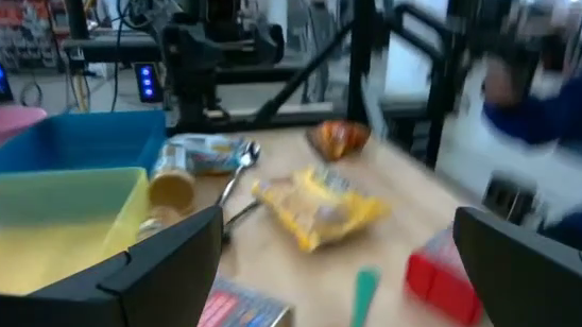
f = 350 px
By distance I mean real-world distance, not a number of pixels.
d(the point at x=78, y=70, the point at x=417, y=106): 1.054 metres
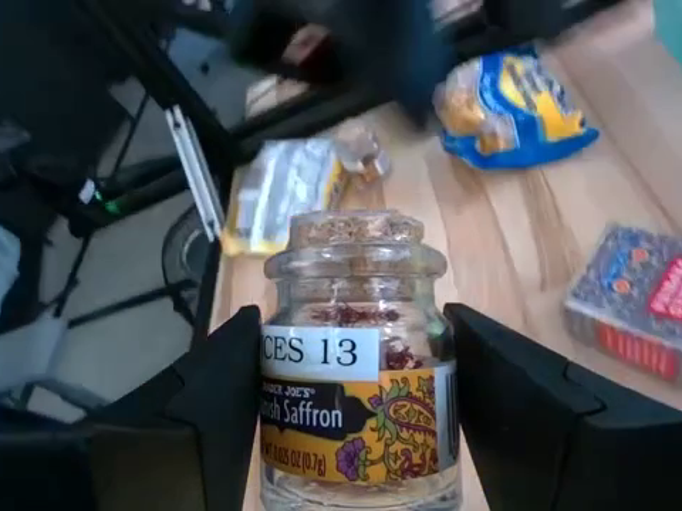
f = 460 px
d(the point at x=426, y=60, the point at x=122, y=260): 2.394 metres
